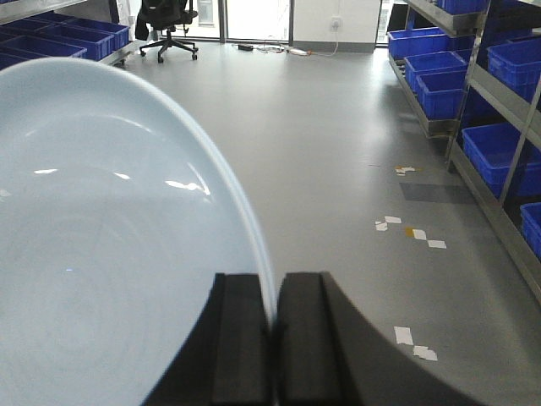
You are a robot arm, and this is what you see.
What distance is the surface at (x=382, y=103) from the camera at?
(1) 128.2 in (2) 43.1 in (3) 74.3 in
(1)
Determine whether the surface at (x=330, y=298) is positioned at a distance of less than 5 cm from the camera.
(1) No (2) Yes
(1)
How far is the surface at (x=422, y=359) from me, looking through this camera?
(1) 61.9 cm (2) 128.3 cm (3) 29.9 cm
(2)
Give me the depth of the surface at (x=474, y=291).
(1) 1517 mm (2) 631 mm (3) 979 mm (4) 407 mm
(1)
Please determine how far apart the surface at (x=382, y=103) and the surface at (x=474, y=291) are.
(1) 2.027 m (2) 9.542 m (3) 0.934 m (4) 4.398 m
(1)
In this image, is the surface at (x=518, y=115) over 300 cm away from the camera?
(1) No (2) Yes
(1)
